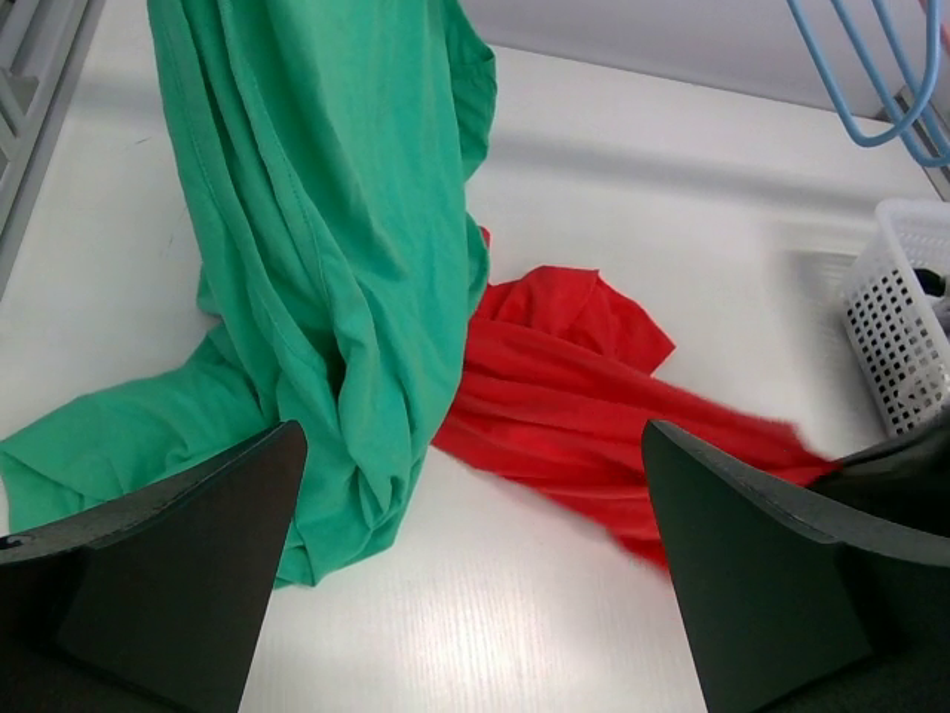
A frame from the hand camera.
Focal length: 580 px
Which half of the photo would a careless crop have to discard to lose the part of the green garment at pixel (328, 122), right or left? left
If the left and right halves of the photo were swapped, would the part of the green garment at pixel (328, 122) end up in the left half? no
